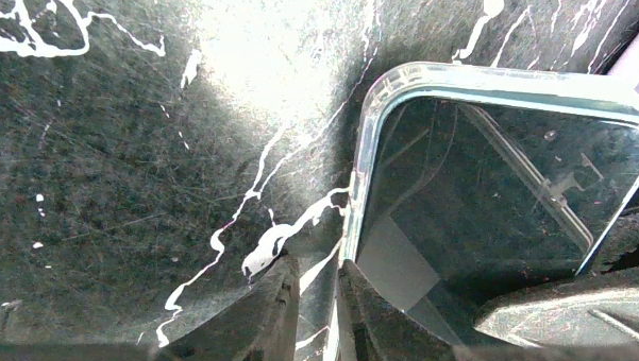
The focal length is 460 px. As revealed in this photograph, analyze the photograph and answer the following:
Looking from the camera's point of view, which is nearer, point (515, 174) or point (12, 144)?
point (12, 144)

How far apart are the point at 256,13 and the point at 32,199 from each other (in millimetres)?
57

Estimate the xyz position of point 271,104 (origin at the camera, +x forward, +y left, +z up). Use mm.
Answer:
(108, 11, 17)

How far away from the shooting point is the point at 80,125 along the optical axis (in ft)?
0.28

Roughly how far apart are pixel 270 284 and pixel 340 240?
4.9 centimetres

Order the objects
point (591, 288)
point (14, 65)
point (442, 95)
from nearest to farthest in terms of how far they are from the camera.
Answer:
point (14, 65), point (442, 95), point (591, 288)

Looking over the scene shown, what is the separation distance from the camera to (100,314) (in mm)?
117

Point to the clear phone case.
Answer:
[507, 84]

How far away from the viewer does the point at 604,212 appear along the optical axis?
0.438 feet

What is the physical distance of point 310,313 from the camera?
0.18 meters

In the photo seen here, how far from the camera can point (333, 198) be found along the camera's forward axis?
140 millimetres

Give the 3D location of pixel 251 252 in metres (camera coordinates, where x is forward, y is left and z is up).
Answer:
(0.134, 0.020, -0.021)

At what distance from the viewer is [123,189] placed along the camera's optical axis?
0.326 ft

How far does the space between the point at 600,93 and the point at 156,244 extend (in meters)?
0.12

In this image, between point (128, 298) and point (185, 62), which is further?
point (128, 298)

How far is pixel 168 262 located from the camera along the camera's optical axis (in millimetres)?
119

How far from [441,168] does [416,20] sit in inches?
1.55

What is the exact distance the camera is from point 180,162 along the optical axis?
0.10m
